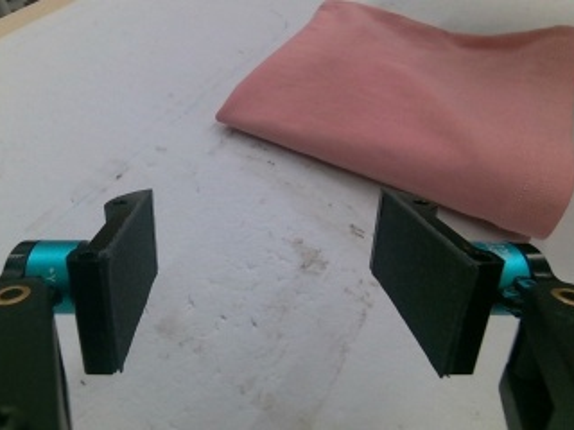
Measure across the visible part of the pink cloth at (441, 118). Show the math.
Real size: about 18.5 cm
Endpoints: (230, 95), (571, 133)
Apparent size = sqrt((571 - 230)^2 + (133 - 95)^2) = 343 px
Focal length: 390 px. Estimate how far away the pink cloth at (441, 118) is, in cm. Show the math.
Distance = focal length * real size / apparent size = 390 * 18.5 / 343 = 21.0 cm
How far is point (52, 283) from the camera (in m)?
0.082
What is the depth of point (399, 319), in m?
0.174
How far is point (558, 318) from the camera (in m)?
0.064
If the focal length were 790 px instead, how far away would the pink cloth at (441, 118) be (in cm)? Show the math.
Distance = focal length * real size / apparent size = 790 * 18.5 / 343 = 42.6 cm
